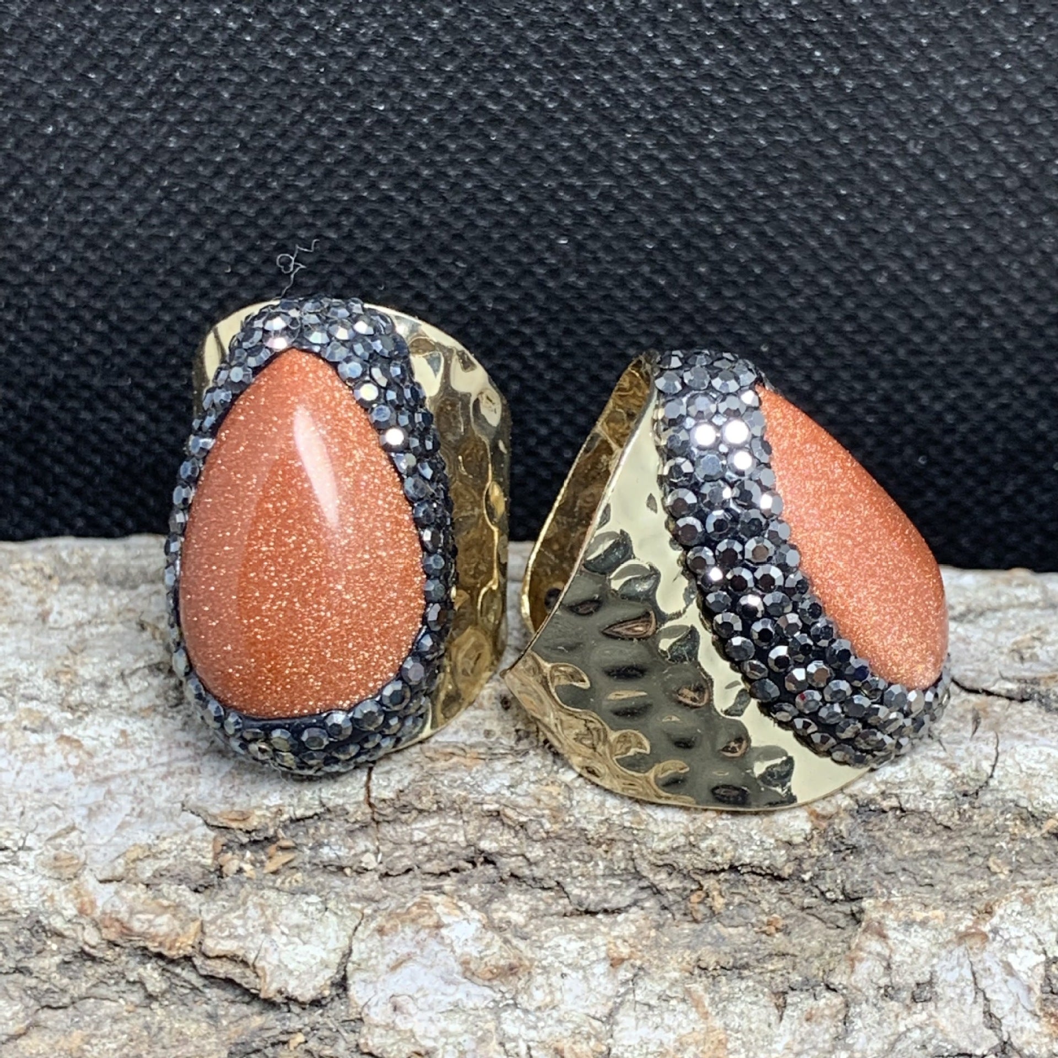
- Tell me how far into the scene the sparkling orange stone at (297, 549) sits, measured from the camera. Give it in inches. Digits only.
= 4.9
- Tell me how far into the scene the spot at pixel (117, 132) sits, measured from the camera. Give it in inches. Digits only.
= 5.8
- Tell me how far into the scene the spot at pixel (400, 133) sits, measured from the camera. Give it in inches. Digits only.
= 5.8
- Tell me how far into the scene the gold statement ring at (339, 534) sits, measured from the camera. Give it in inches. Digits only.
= 5.0
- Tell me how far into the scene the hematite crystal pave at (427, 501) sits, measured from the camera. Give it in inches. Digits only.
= 5.1
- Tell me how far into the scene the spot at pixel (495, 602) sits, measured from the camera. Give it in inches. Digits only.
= 5.5
